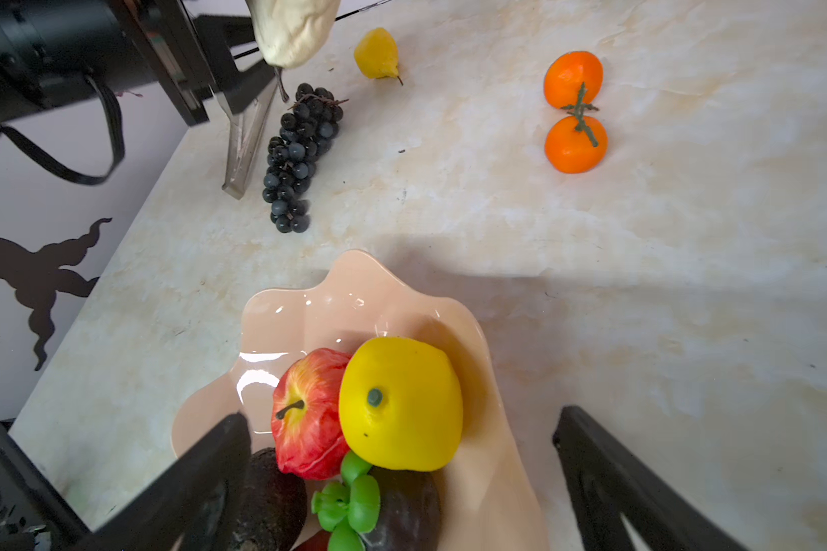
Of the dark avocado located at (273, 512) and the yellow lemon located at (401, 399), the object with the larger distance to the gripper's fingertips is the dark avocado.
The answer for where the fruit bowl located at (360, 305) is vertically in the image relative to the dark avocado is up.
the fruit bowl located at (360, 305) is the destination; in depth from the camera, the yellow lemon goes farther
